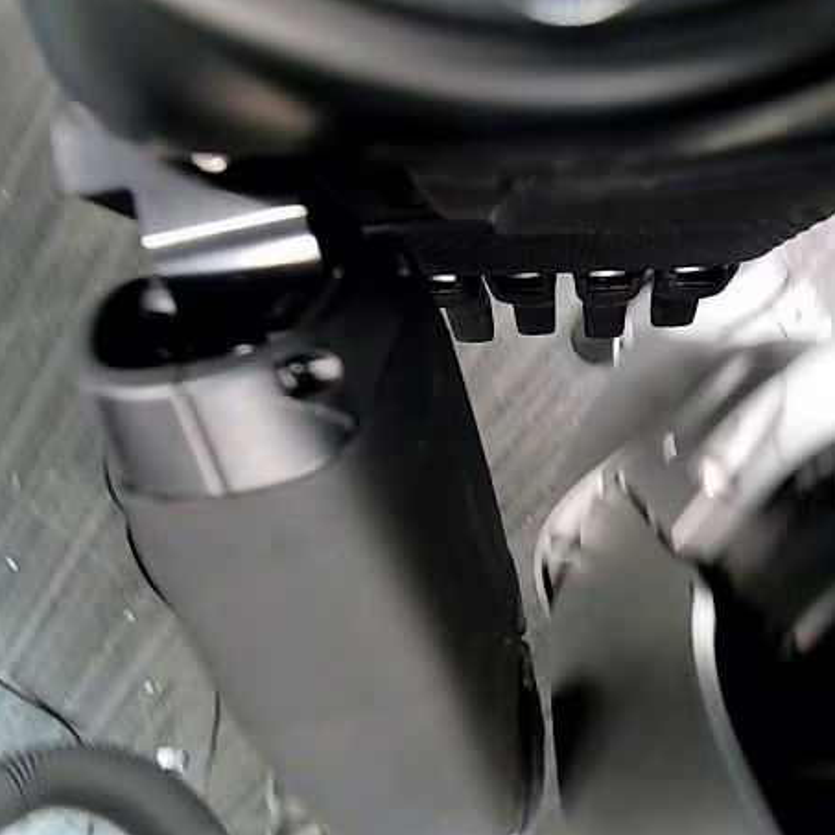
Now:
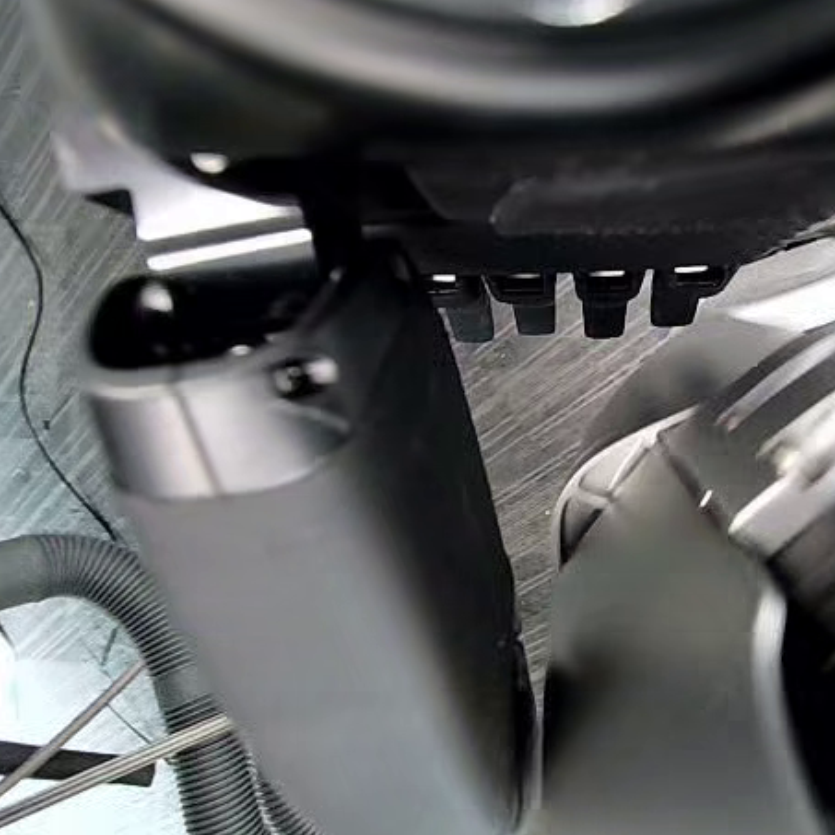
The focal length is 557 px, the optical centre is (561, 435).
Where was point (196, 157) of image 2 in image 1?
on the gripper
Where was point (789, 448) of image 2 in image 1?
[712, 478]
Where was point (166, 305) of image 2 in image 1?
on the gripper
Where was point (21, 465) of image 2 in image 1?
out of view
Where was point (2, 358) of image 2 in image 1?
out of view
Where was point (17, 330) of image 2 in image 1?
out of view
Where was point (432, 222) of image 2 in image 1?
on the gripper
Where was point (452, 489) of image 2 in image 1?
on the gripper
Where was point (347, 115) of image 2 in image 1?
on the gripper
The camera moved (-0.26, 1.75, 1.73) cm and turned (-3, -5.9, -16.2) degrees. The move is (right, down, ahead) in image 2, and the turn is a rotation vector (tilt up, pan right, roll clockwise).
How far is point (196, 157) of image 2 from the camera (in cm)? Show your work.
In image 1: it moves with the camera, so can't triangulate
Estimated depth ≈ 4.8 cm
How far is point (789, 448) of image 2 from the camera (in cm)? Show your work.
In image 1: (712, 478)
Lens distortion: small
Corrected for the turn = (712, 478) rotated by (3, 5.9, 16.2) degrees = (759, 500)
Parallax in y = 500 - 448 = 52 px
Pixels from centre = 500 - 435 = 65 px
Depth = (focal length · move down - pixels from centre · move ahead) / parallax = (557 · 1.75 - 65 · 1.73) / 52 = (974.75 - 112.45) / 52 = 862.3 / 52 = 16.6 cm
